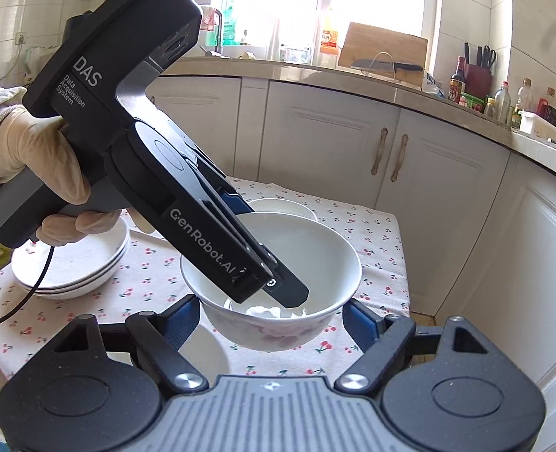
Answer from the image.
What's the difference between how far point <266, 48> is and how far point <256, 96> is from the camera? Give it in centimeters. Roughly is fine. Digits only.
36

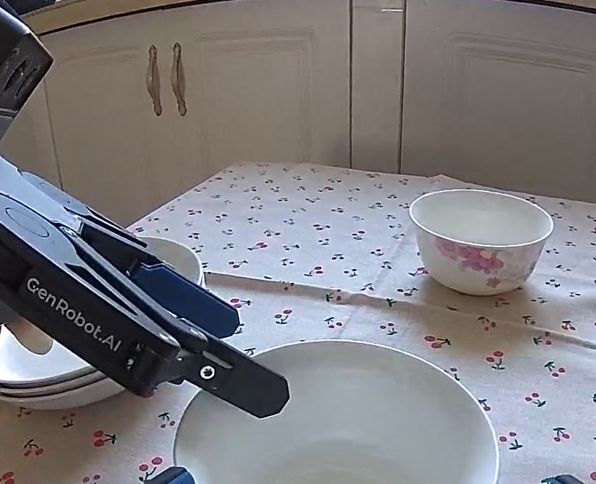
What's the difference between how far point <292, 239> is and how far point <114, 409> is from the camera? Give it in centimeters. Roughly is fine. Digits only.
20

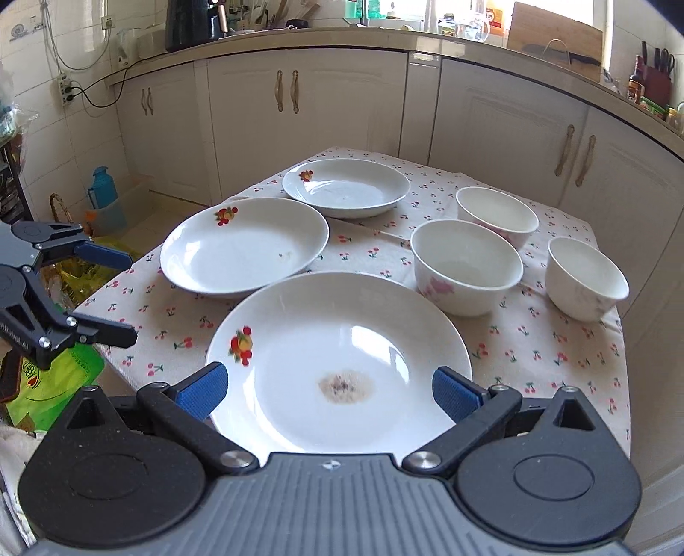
What's the difference between how far point <160, 82> is and how far point <278, 374> is from the camera? Give it in centimeters. Roughly is fine. Digits only.
80

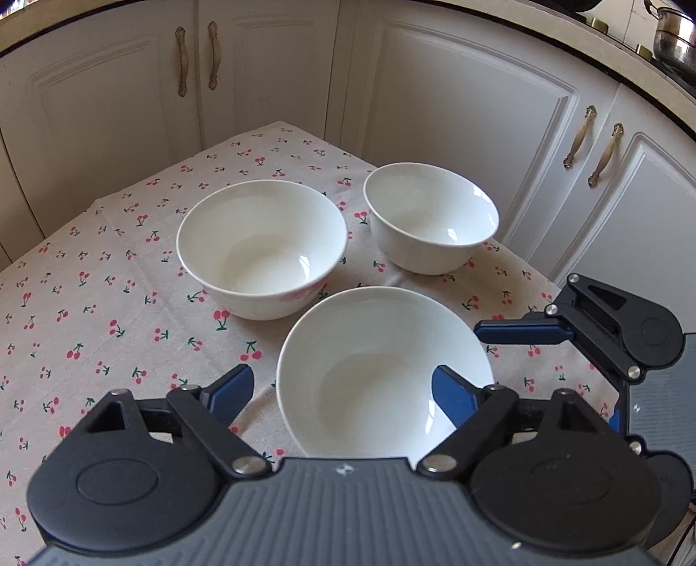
What's the difference between how far point <373, 143> is and how far point <253, 529> is from the camera? Give it in centimeters. Roughly is fine. Digits only.
74

